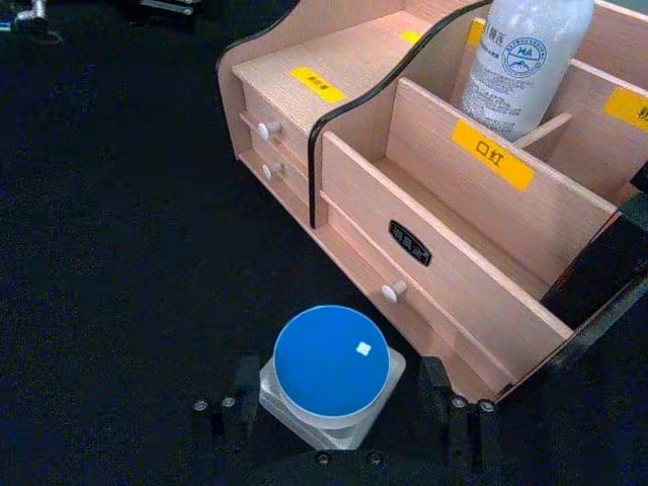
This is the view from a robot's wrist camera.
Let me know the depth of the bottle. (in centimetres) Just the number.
17.5

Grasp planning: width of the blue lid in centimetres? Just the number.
5.2

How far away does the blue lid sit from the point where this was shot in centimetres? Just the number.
18.6

